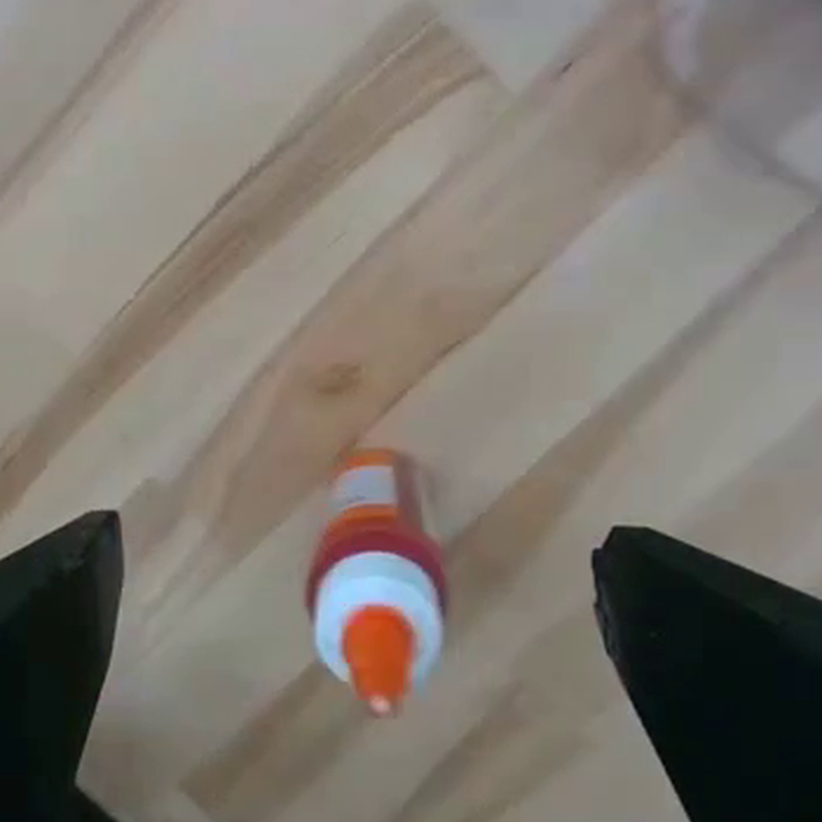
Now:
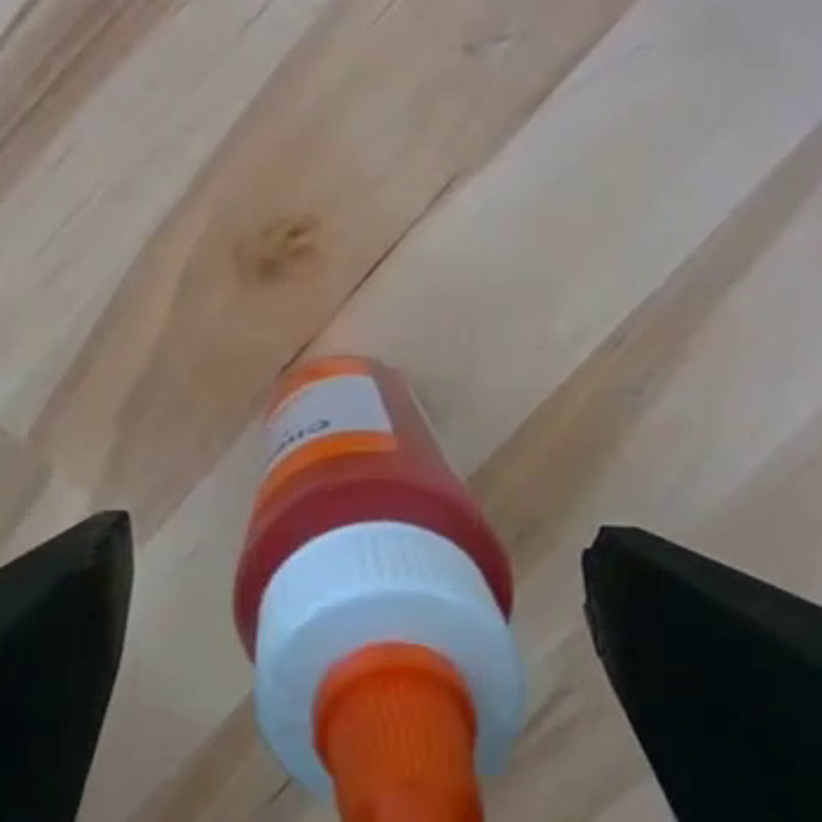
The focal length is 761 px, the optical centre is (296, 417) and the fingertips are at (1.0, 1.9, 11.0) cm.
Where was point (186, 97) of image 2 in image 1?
[287, 287]
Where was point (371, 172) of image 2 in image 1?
[399, 337]
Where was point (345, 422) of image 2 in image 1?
[371, 498]
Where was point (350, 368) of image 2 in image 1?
[380, 460]
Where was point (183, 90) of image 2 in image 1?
[286, 283]
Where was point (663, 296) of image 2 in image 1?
[590, 423]
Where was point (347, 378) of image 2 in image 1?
[377, 467]
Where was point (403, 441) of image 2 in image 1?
[403, 512]
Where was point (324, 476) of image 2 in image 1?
[353, 529]
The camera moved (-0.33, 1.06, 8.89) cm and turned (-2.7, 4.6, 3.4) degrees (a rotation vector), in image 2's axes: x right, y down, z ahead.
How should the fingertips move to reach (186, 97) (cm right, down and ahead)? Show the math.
Match in image 1: (287, 287)
Lens distortion: small
Corrected for the turn = (287, 287) rotated by (2.7, -4.6, -3.4) degrees = (216, 252)
Parallax in y = 252 - 97 = 155 px
Pixels from centre = 252 - 417 = -165 px
Depth = (focal length * move down - pixels from centre * move ahead) / parallax = (761 * 1.06 - (-165) * 8.89) / 155 = (806.66 - (-1466.85)) / 155 = 2273.51 / 155 = 14.7 cm
Right of the camera = (x - centre x) * depth / focal length = (186 - 296) * 14.7 / 761 = -2.1 cm
Down from the camera = (y - centre y) * depth / focal length = (97 - 417) * 14.7 / 761 = -6.2 cm
From the fingertips = (right, down, depth) - fingertips = (-2.1, -6.2, 14.7) - (1.0, 1.9, 11.0) = (-3.1, -8.1, 3.7) cm
Would the fingertips close on that exact spot? no
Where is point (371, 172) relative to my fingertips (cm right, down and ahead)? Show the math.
Match in image 1: (399, 337)
Lens distortion: small
Corrected for the turn = (399, 337) rotated by (2.7, -4.6, -3.4) degrees = (332, 297)
Parallax in y = 297 - 172 = 125 px
Pixels from centre = 297 - 417 = -120 px
Depth = (focal length * move down - pixels from centre * move ahead) / parallax = (761 * 1.06 - (-120) * 8.89) / 125 = (806.66 - (-1066.8)) / 125 = 1873.46 / 125 = 15.0 cm
Right of the camera = (x - centre x) * depth / focal length = (371 - 296) * 15.0 / 761 = 1.5 cm
Down from the camera = (y - centre y) * depth / focal length = (172 - 417) * 15.0 / 761 = -4.8 cm
From the fingertips = (right, down, depth) - fingertips = (1.5, -4.8, 15.0) - (1.0, 1.9, 11.0) = (0.5, -6.7, 4.0) cm
Would the fingertips close on that exact spot? no
